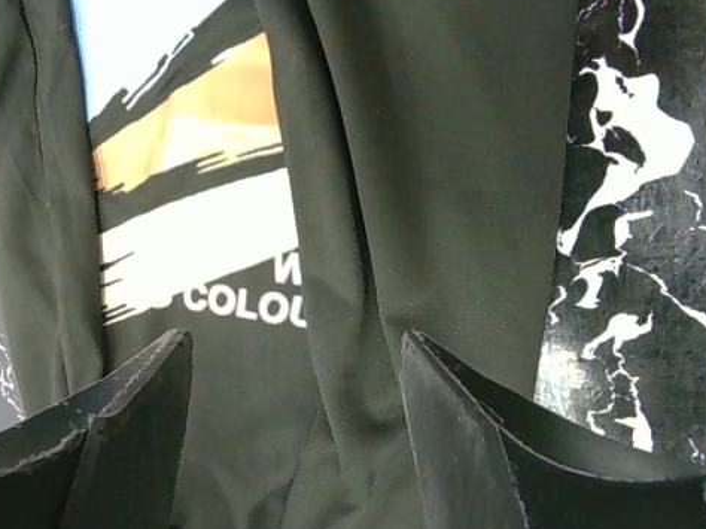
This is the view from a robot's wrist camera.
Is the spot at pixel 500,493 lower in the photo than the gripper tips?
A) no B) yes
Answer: B
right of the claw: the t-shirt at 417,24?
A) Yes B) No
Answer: A
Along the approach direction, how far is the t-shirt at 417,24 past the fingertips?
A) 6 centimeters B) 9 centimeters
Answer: B
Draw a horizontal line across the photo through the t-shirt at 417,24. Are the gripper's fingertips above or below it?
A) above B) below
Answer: B
